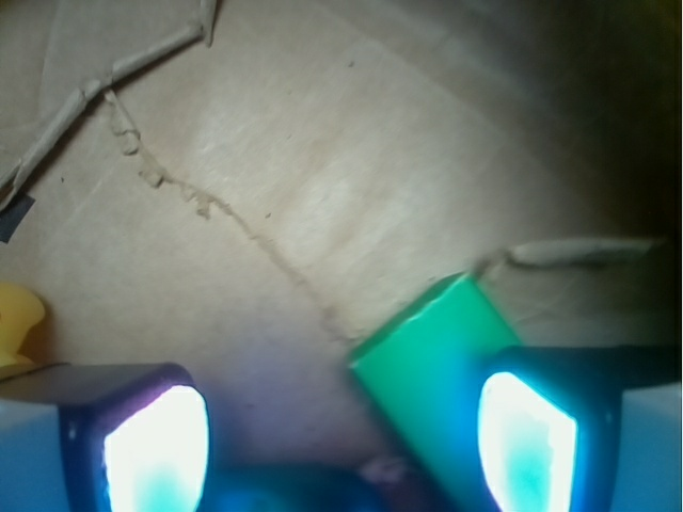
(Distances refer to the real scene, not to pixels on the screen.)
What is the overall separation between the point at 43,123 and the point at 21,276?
41 millimetres

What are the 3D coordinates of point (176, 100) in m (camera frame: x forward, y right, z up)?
(0.089, -0.038, 0.042)

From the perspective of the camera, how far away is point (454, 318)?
6.9 centimetres

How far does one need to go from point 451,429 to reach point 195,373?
0.056 m

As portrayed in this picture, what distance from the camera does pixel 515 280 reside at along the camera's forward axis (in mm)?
82

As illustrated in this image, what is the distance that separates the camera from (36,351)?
78mm

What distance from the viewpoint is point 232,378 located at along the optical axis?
79 mm

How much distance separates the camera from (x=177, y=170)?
0.086 metres

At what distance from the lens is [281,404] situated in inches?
3.08

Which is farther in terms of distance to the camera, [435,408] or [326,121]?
[326,121]

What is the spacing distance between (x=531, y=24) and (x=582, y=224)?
0.178ft

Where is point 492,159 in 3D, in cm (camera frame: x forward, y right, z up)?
(8.6, 4.2, 2.5)

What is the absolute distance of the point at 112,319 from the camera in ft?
0.262

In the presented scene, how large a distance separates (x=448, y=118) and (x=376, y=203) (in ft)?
0.096

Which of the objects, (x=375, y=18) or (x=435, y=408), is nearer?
(x=435, y=408)

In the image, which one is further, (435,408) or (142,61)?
(142,61)

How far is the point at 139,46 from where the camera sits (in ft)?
0.297

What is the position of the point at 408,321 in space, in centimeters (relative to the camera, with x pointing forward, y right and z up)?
(6.9, 1.6, -1.2)

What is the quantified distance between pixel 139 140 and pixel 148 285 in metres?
0.037

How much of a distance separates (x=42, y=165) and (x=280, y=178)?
62 millimetres

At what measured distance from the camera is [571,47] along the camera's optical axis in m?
0.085
